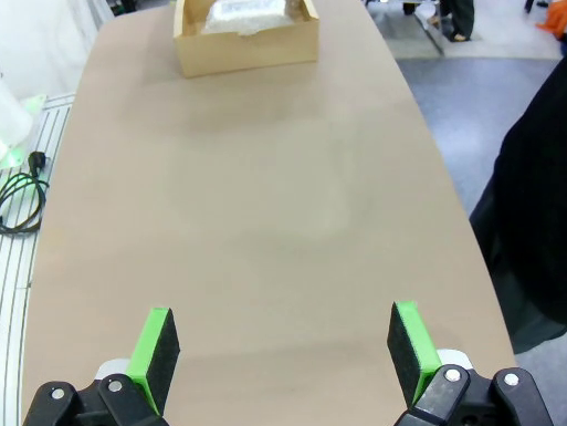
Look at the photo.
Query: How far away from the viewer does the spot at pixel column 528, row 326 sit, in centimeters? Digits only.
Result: 60.8
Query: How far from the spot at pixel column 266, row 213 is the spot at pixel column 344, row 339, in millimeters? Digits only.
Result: 188
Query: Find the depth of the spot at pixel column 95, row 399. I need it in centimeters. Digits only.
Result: 9.7
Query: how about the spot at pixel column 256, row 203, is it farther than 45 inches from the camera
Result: No.
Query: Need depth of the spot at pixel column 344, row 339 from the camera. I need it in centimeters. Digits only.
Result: 42.8
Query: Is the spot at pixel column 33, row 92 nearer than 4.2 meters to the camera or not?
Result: Yes.
